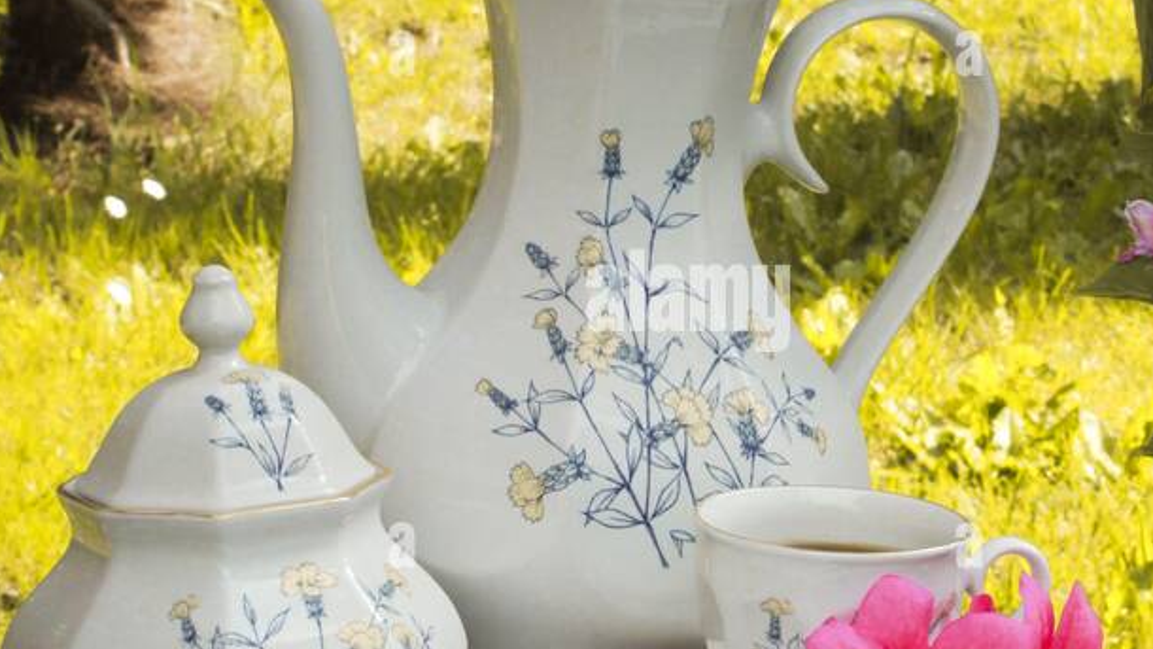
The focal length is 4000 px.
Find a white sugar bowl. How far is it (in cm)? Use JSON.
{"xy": [227, 606], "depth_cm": 96.1}
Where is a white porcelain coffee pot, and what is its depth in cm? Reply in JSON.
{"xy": [596, 252], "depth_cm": 106.4}
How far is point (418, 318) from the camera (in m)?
1.086
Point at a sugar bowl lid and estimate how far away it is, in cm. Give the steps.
Position in the image: (220, 430)
Endpoints: (65, 483), (333, 417)
Size in the image = √((333 - 65)² + (483 - 417)²) = 276 px
True size ≈ 6.7 cm
Depth = focal length × true size / size in the image = 4000 × 6.7 / 276 = 97.1 cm
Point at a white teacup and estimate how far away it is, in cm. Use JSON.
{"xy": [813, 585], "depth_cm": 97.4}
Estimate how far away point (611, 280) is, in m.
1.061
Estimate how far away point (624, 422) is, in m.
1.051
